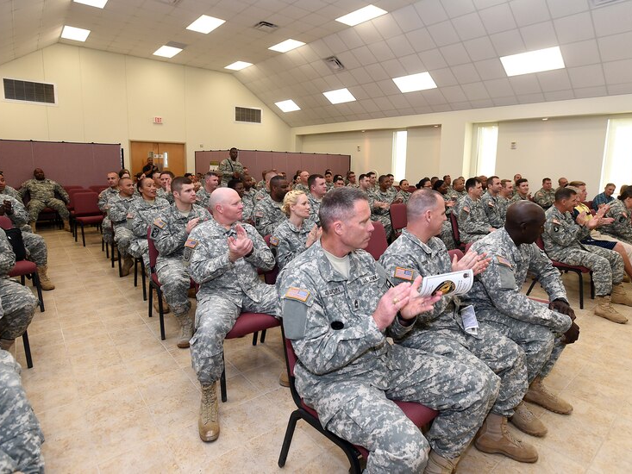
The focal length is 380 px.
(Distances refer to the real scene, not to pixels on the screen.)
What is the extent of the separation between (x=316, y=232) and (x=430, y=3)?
268 inches

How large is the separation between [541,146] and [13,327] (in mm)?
10685

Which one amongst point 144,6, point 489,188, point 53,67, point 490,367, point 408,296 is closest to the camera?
point 408,296

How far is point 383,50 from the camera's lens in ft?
30.7

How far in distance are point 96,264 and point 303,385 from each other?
5.07m

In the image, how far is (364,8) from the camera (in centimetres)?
786

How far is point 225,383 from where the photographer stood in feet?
8.12

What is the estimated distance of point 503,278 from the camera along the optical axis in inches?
84.8

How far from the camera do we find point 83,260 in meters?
5.69

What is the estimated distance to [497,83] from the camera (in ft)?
28.9

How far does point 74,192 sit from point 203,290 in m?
6.45

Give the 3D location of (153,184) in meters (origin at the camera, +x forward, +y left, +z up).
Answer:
(4.68, 2.01, 0.64)

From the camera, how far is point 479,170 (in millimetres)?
10810

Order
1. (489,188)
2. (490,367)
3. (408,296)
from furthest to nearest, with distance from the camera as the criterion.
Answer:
(489,188) → (490,367) → (408,296)

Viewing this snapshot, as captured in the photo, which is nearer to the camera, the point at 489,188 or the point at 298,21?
the point at 489,188

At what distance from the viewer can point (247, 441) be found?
6.79ft

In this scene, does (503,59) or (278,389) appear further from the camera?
(503,59)

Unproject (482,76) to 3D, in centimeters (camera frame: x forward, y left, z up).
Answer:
(882, -387, 374)

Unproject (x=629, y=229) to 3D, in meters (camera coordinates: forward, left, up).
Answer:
(5.30, -4.39, 0.10)

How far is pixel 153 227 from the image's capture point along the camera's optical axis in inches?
130

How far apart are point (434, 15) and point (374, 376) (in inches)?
324

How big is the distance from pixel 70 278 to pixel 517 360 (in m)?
5.06

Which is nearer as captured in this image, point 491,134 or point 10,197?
point 10,197
